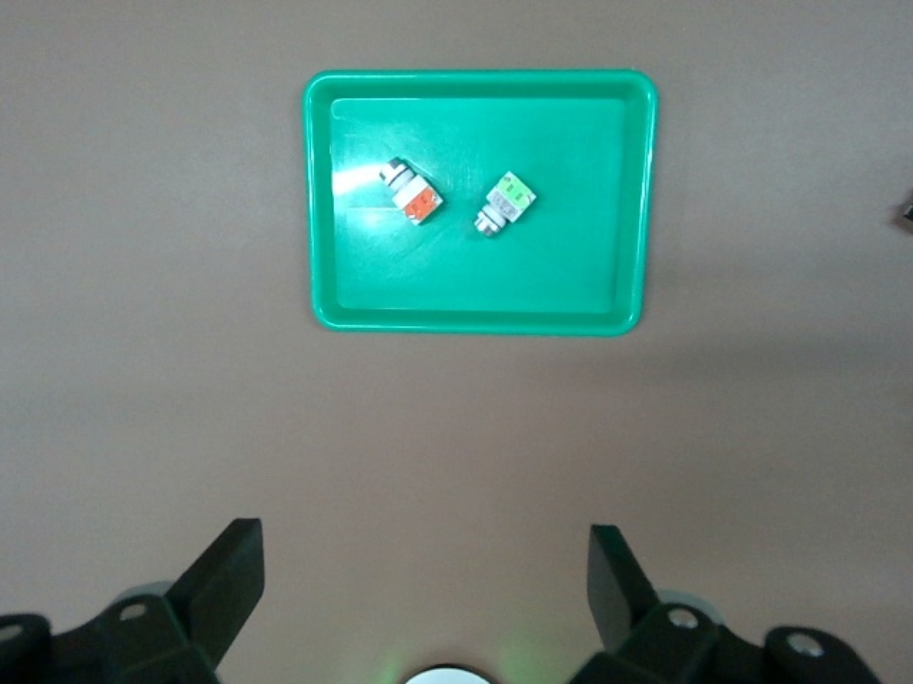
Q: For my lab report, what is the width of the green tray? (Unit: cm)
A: ~33.4 centimetres.
